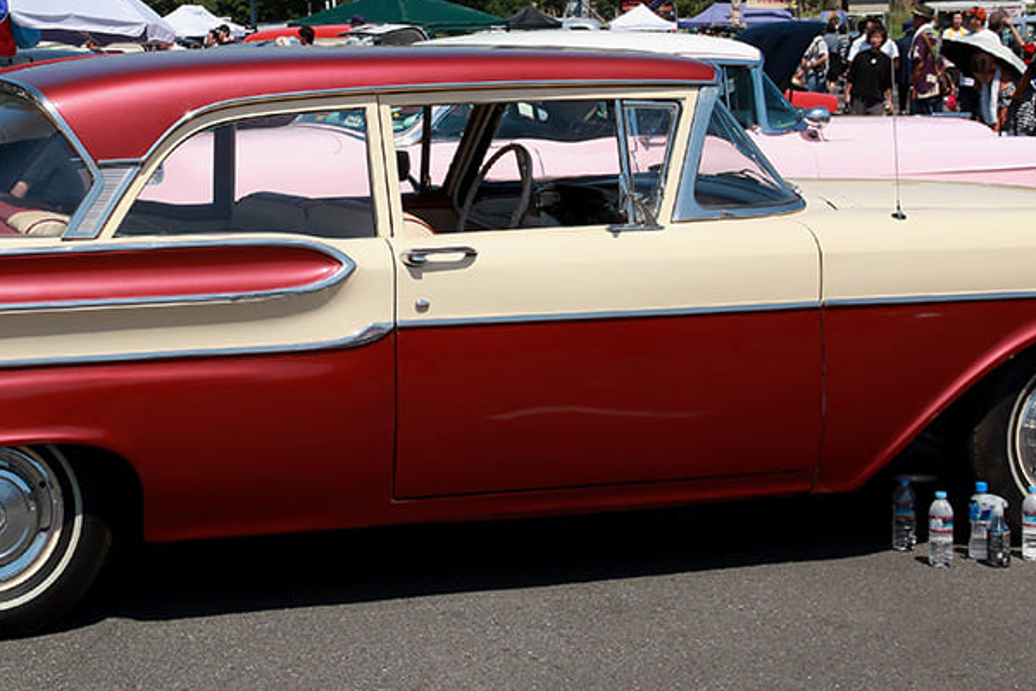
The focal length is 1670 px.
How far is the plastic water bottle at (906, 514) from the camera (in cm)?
507.4
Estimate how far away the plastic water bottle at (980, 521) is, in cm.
496.5
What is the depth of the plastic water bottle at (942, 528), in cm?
490.6
